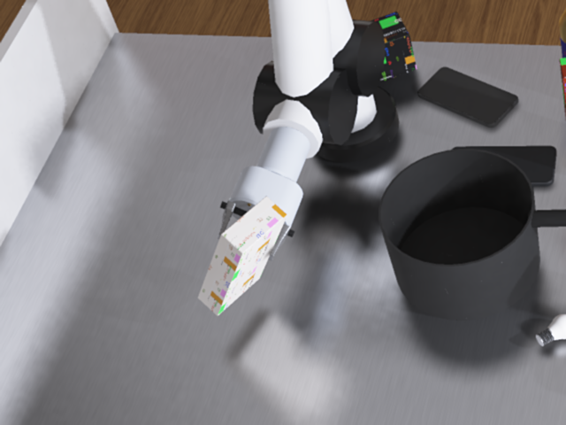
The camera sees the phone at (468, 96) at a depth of 2.00 metres.
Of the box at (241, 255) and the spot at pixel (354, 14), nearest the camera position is the box at (241, 255).
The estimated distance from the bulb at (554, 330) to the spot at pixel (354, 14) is 2.11 metres.
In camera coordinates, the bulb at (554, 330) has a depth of 1.67 metres.
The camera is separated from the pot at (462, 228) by 1.84 metres.
